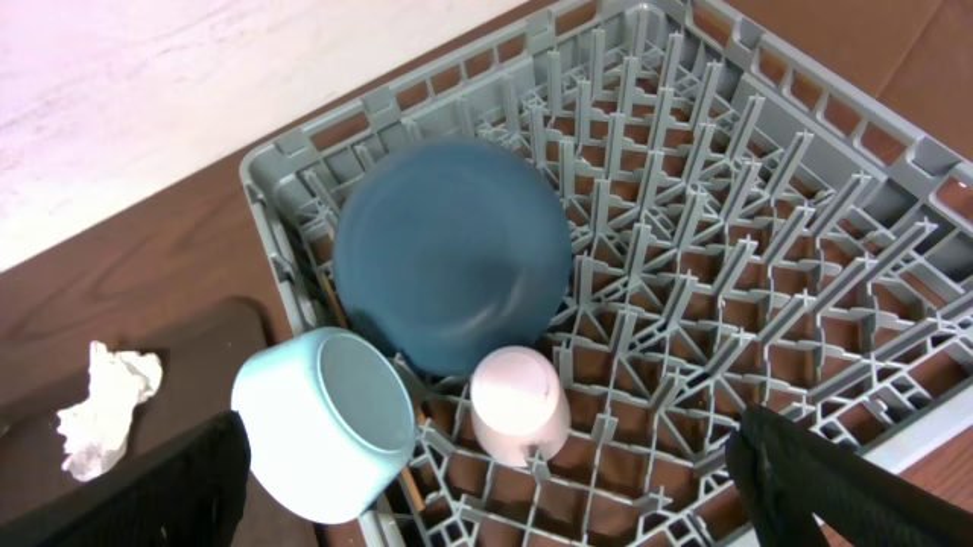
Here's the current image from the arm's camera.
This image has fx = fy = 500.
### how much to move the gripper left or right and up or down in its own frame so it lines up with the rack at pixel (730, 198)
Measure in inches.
9 to the right, 2 down

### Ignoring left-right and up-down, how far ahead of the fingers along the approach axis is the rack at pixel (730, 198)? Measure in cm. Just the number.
36

